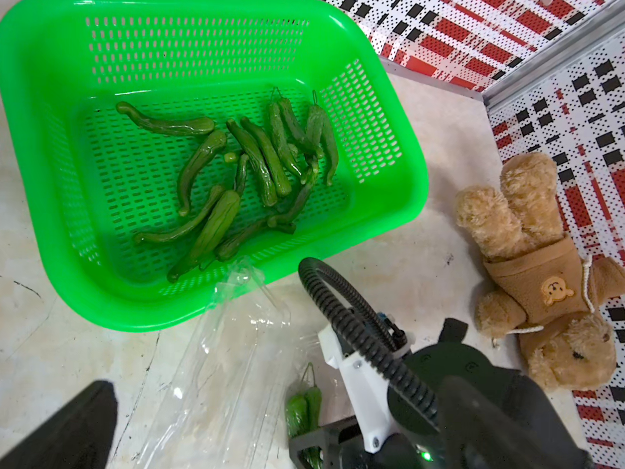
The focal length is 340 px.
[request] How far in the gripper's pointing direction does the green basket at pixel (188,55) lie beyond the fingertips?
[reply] Close to 336 millimetres.
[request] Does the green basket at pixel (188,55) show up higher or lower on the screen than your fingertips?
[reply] The green basket at pixel (188,55) is higher in the image.
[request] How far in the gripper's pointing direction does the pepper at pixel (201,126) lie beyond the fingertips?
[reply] Close to 310 millimetres.
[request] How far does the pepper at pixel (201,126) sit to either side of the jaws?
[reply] 81 millimetres to the left.
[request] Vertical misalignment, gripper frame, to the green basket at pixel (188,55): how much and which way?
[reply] You need 61 millimetres up.
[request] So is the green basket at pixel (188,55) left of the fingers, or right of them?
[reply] I'd say left.
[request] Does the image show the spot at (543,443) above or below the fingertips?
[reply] The spot at (543,443) appears below the fingertips in the image.
